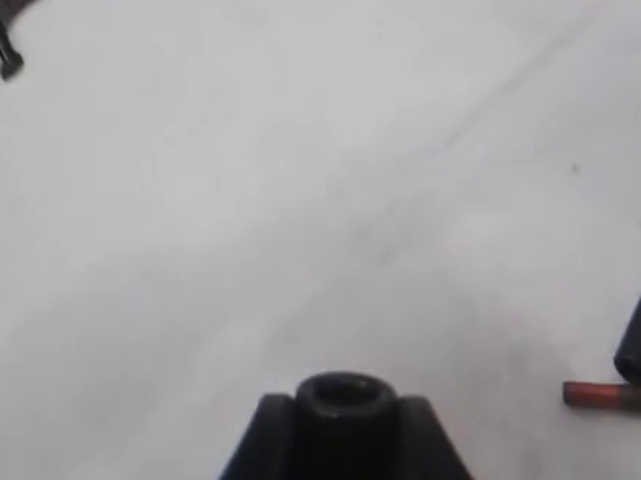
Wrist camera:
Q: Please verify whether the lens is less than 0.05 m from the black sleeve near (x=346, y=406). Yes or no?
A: No
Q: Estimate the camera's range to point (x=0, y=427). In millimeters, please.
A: 416 mm
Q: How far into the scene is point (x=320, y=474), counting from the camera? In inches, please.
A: 4 in
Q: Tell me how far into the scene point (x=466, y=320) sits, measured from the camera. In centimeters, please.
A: 35 cm
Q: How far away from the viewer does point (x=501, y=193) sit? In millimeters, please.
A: 376 mm
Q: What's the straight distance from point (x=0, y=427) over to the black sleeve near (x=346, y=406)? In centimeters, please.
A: 37 cm
